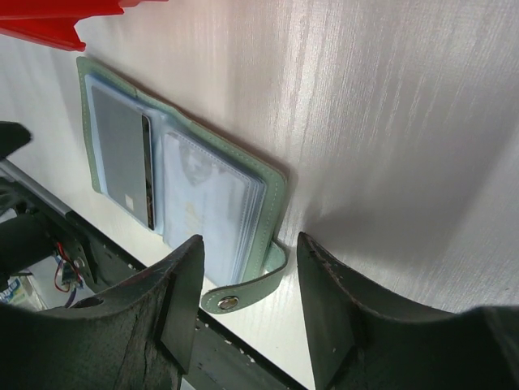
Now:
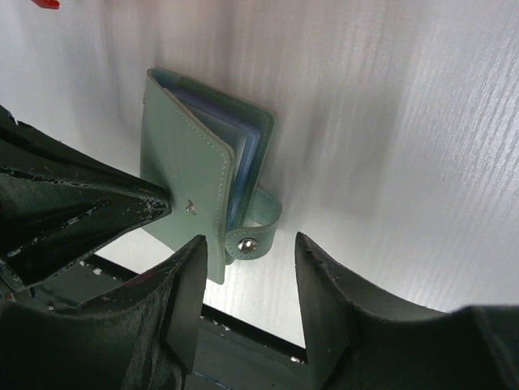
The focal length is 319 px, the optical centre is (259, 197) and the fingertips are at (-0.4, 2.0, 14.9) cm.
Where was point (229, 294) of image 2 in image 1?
[254, 330]
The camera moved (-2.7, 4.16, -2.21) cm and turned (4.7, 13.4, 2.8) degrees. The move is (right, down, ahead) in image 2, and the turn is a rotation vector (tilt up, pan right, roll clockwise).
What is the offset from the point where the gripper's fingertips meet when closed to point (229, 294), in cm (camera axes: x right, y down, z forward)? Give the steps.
Same point in image 1: (254, 330)
Lens distortion: small
With the camera's turn undone = (254, 330) rotated by (-4.7, -13.4, -2.8) degrees = (184, 369)
Parallax in y = 369 - 294 = 75 px
Pixels from centre = 369 - 197 = 172 px
Depth = (focal length * move down - pixels from centre * move ahead) / parallax = (319 * 4.16 - 172 * (-2.21)) / 75 = (1327.04 - (-380.12)) / 75 = 1707.16 / 75 = 22.8 cm
Right of the camera = (x - centre x) * depth / focal length = (229 - 259) * 22.8 / 319 = -2.1 cm
Down from the camera = (y - centre y) * depth / focal length = (294 - 197) * 22.8 / 319 = 6.9 cm
From the fingertips = (right, down, depth) - fingertips = (-2.1, 6.9, 22.8) - (-0.4, 2.0, 14.9) = (-1.7, 4.9, 7.9) cm
Between the fingers? no
